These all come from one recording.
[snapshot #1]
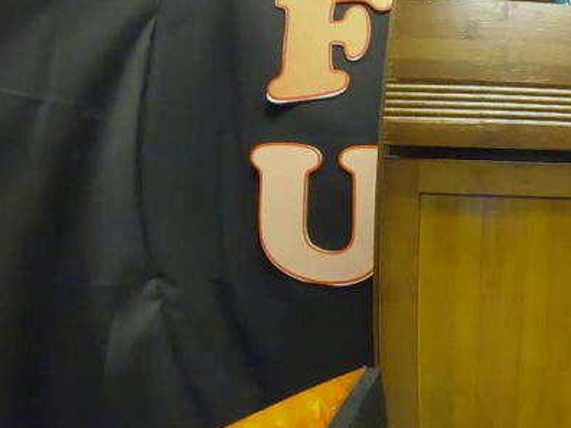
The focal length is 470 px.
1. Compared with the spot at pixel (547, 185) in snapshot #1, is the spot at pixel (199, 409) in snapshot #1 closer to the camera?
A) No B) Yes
A
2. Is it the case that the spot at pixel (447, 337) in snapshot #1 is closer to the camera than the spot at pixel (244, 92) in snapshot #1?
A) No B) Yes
B
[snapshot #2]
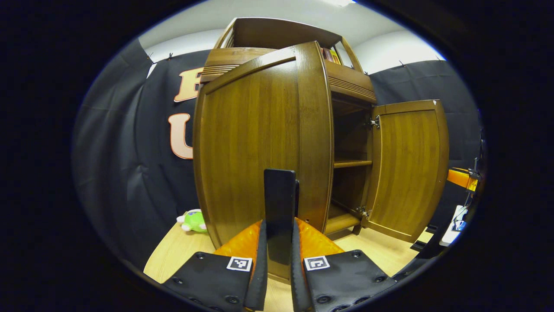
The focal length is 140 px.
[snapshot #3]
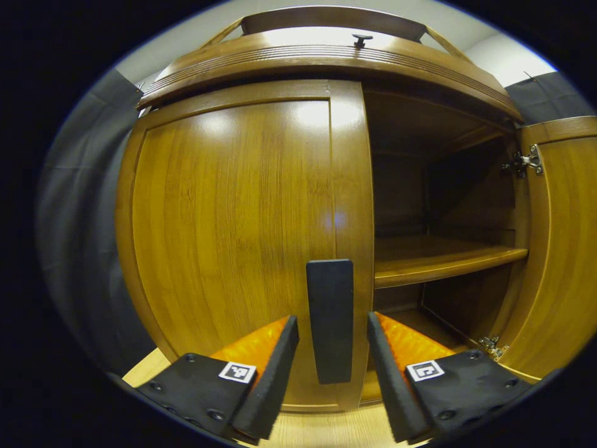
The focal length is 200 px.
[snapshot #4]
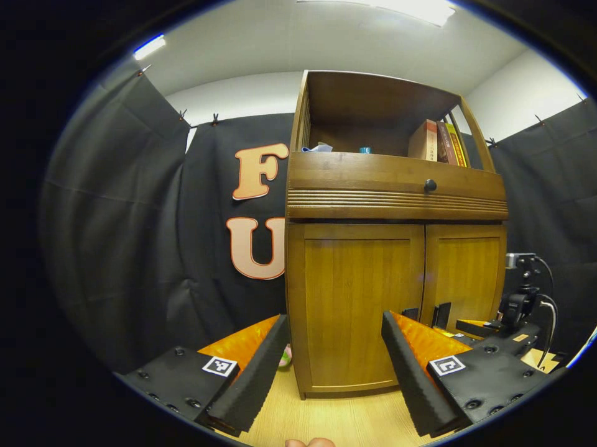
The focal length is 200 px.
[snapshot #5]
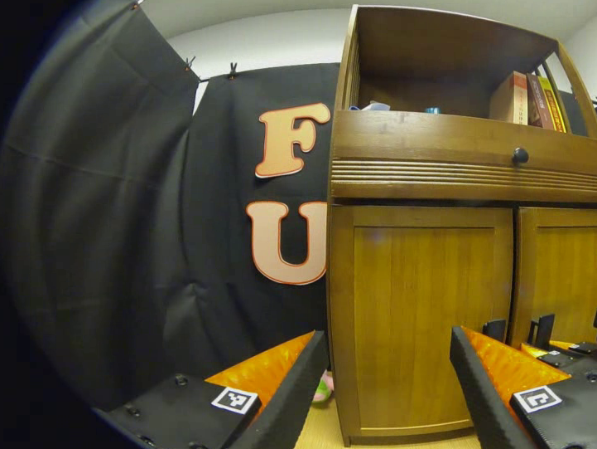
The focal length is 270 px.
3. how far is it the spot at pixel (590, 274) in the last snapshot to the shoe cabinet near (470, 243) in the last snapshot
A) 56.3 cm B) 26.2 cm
B
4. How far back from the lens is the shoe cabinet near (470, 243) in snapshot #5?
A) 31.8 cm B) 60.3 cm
A
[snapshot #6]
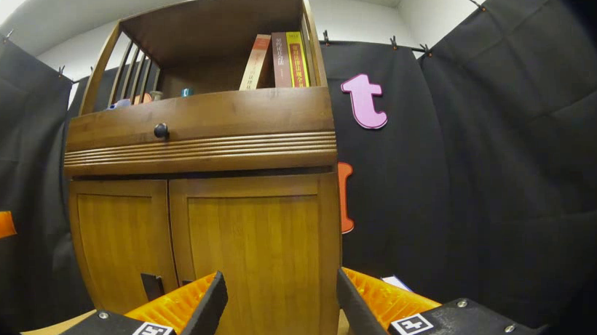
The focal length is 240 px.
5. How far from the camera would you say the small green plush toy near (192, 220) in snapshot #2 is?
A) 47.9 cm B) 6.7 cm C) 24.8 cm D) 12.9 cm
A
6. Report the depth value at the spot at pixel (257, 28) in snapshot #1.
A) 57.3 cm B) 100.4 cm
B
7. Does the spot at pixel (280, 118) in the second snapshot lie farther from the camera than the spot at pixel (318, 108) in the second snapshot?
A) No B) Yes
B
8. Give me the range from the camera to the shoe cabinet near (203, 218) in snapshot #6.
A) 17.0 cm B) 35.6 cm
B
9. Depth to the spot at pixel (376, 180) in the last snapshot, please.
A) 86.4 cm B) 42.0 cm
A
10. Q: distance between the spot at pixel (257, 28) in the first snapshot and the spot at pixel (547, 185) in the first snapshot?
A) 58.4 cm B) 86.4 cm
B
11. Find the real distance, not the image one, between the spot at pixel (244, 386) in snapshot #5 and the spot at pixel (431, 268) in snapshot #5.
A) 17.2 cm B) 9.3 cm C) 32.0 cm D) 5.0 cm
C
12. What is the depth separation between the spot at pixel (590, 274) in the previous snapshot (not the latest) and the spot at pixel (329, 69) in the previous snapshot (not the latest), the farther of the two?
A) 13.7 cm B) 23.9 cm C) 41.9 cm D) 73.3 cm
D
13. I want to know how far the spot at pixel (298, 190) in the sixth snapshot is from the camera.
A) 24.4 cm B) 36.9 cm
B
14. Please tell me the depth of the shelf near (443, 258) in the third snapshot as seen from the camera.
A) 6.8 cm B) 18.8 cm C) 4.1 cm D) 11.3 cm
B
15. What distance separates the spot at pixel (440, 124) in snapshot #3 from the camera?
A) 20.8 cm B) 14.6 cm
A
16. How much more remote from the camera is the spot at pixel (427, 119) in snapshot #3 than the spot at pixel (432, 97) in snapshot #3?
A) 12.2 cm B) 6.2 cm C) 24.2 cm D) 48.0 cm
B
